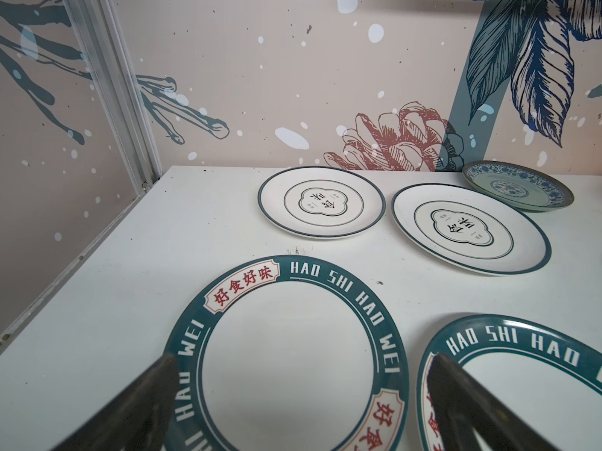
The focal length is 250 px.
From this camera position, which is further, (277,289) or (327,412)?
(277,289)

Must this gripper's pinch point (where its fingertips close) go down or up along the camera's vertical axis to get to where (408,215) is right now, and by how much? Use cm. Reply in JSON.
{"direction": "up", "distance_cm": 6.2}

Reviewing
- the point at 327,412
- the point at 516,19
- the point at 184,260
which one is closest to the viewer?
the point at 327,412

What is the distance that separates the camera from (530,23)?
37.3 centimetres

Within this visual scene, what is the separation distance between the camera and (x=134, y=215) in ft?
1.142

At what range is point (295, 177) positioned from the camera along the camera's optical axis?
0.420m

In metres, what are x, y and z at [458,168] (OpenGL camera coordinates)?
(0.307, 0.104, -0.491)

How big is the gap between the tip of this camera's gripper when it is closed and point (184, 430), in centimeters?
11.6

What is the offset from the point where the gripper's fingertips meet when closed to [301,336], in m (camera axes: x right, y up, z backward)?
(0.001, -0.038, -0.121)

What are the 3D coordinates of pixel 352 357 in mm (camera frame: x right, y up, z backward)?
(41, -98, -203)

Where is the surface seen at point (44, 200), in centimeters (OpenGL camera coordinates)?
(-30.8, 2.9, -30.4)

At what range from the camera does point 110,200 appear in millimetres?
407

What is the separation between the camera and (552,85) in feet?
1.373

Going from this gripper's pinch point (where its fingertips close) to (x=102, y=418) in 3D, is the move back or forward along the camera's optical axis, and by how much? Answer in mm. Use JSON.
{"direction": "back", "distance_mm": 28}

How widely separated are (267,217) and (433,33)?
36.4 centimetres

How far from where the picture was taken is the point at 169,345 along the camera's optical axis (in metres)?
0.193

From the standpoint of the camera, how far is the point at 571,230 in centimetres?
34.5

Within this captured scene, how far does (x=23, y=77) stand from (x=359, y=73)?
0.429 metres

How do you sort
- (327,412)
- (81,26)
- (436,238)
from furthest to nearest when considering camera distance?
1. (81,26)
2. (436,238)
3. (327,412)

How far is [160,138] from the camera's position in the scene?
0.456m

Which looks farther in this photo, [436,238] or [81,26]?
[81,26]

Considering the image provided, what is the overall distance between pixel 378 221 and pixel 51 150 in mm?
414

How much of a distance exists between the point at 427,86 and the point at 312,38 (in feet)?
0.669

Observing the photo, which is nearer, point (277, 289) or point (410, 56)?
point (277, 289)

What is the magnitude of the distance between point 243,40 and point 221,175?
19.9 centimetres

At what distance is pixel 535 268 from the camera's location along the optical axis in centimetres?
26.3

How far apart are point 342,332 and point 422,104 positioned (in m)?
0.395
